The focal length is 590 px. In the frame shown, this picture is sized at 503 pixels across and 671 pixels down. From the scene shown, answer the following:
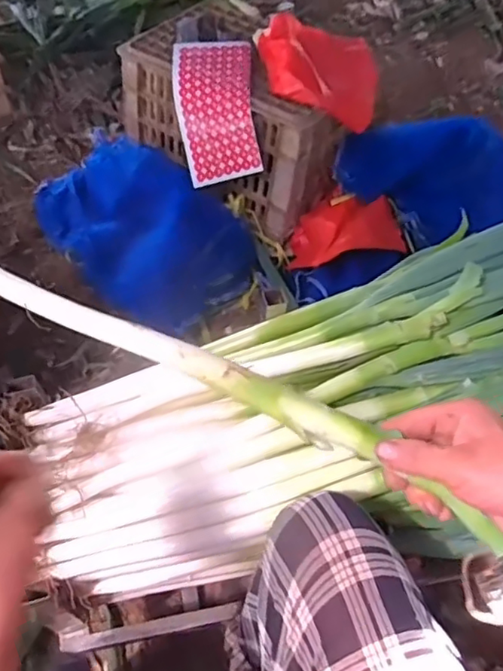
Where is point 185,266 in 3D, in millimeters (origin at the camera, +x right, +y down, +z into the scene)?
(-140, -139, 1231)

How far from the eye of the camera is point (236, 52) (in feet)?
4.151

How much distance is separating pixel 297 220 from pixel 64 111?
0.752 m

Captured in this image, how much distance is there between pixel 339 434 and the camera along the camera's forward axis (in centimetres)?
39.8

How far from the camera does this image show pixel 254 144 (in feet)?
4.040

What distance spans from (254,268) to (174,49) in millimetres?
483

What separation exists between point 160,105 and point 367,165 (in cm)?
47.0

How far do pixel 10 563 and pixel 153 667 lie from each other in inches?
23.19

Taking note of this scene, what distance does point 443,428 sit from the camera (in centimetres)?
39.5

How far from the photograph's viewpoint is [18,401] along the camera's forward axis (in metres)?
0.716

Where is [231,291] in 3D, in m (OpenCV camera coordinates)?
(-0.046, -0.092, 1.288)

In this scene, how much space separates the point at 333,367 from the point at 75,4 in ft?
5.999

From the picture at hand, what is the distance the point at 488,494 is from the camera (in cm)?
35.3

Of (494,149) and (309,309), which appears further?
(494,149)

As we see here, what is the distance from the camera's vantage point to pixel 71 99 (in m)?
1.707

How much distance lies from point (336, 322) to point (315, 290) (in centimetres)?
55.7

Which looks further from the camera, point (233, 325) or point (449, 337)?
point (233, 325)

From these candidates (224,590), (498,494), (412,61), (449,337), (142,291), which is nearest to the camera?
(498,494)

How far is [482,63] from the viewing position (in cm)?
194.5

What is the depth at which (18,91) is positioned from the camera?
166.4 centimetres

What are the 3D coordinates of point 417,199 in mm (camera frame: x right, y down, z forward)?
(331, -268, 1260)

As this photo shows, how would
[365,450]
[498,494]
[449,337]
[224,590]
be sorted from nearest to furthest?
1. [498,494]
2. [365,450]
3. [449,337]
4. [224,590]

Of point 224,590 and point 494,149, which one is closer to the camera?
point 224,590
